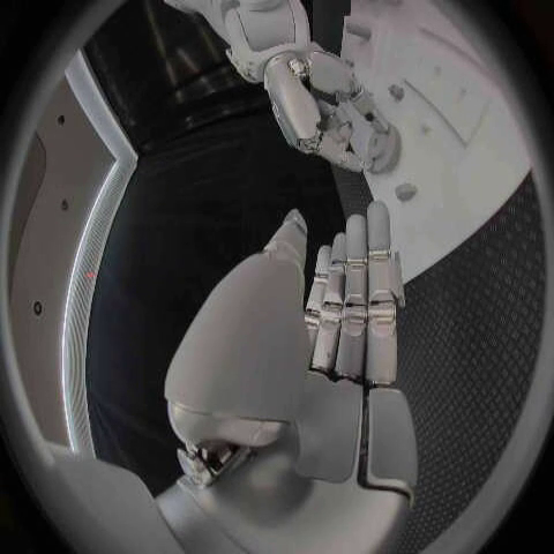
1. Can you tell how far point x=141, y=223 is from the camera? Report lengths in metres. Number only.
0.905
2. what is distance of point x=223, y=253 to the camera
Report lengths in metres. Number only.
0.738
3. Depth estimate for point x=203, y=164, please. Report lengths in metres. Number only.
1.005
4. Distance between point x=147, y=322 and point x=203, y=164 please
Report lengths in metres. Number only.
0.957
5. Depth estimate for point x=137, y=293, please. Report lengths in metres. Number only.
0.716
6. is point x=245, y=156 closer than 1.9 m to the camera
Yes.
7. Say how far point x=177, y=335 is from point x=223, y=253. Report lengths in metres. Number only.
0.386
